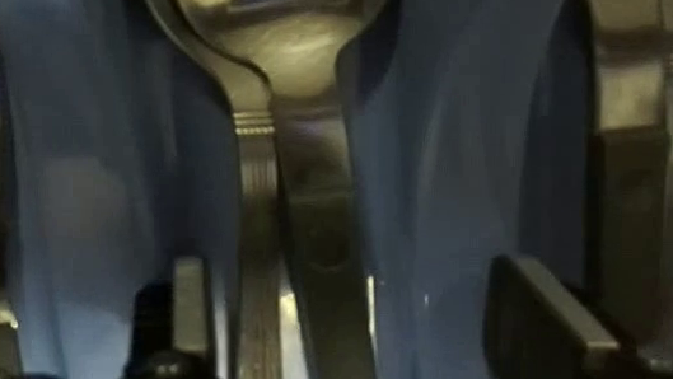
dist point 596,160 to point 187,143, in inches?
2.8
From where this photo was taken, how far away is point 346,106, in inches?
6.1
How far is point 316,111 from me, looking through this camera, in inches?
5.9
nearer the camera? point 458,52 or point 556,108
point 458,52
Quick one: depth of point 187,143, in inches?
6.1
